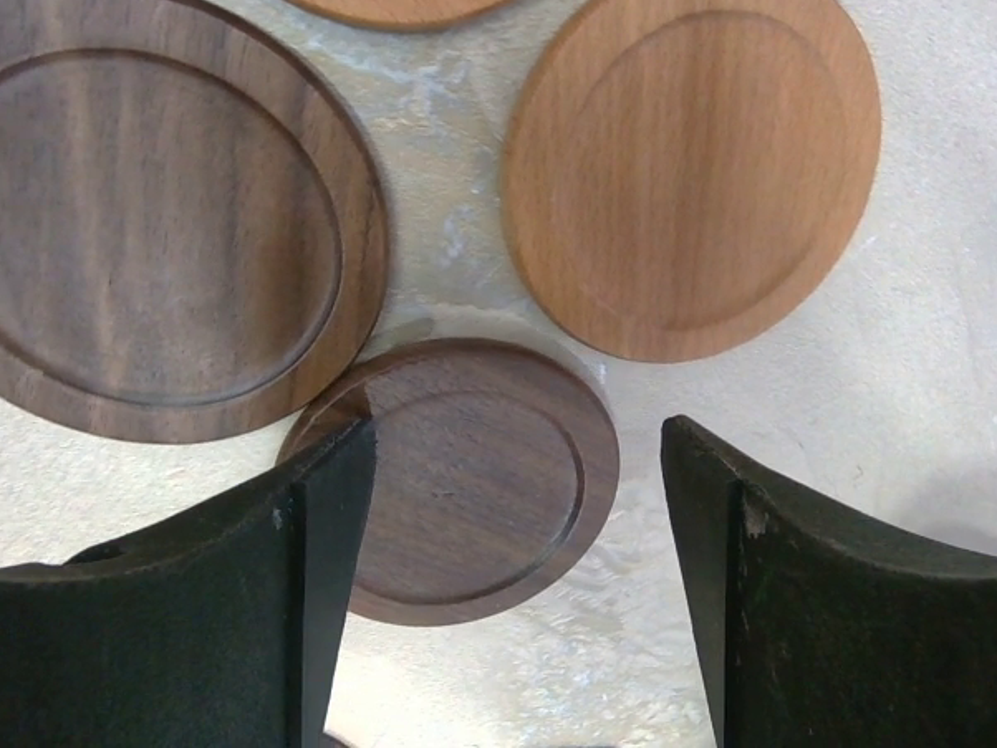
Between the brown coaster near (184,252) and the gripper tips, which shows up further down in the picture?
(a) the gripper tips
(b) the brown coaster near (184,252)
(a)

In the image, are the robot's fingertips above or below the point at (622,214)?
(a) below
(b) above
(a)

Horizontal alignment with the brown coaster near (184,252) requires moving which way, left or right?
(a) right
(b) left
(b)

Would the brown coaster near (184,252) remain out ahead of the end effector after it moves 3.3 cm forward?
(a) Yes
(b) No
(b)

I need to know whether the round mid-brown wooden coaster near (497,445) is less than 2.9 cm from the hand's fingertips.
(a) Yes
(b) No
(a)

